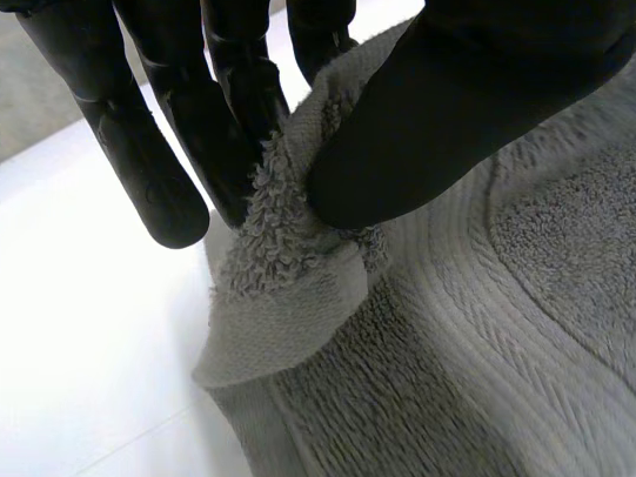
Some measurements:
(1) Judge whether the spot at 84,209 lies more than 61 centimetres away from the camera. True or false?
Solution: false
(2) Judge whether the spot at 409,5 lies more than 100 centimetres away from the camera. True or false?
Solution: false
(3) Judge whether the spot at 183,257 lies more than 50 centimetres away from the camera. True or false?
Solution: false
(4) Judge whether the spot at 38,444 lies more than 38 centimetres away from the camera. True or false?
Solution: false
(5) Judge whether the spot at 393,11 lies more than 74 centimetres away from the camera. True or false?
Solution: false
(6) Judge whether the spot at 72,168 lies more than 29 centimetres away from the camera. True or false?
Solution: true
